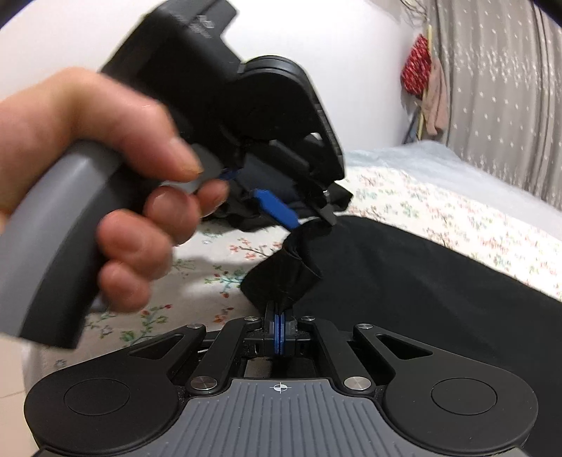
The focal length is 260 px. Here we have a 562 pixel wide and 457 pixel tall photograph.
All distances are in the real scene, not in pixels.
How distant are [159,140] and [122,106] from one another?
1.9 cm

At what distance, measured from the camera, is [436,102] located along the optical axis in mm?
1721

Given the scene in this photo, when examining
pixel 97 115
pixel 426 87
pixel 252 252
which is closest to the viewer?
pixel 97 115

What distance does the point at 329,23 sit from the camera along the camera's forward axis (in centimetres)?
108.3

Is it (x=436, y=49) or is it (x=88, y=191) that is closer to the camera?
(x=88, y=191)

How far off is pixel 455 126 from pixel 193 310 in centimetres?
239.0

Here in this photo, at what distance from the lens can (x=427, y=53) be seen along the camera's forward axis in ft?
5.065

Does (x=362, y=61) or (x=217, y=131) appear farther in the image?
(x=362, y=61)

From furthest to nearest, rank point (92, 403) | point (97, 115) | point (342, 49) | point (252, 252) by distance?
point (342, 49) > point (252, 252) > point (97, 115) > point (92, 403)

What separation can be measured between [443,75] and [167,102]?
2.484 meters

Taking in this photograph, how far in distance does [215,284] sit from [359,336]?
0.150m

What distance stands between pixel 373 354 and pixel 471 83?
247.7 cm

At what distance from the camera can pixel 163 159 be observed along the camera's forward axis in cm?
8.1

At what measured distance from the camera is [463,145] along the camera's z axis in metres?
1.718

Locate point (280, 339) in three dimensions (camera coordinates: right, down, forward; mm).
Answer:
(-2, 37, 99)

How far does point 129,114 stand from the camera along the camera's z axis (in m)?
0.068

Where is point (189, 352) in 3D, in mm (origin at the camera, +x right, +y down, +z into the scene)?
(-30, 33, 72)

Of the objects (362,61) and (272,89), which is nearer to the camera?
(272,89)

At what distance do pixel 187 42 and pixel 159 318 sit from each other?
0.576 feet

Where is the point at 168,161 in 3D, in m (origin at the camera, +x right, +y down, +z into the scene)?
(-0.042, -0.030, 0.083)

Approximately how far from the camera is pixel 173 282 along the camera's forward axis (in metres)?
0.207

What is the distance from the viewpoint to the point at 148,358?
6.8 centimetres

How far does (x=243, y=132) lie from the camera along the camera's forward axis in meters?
0.128
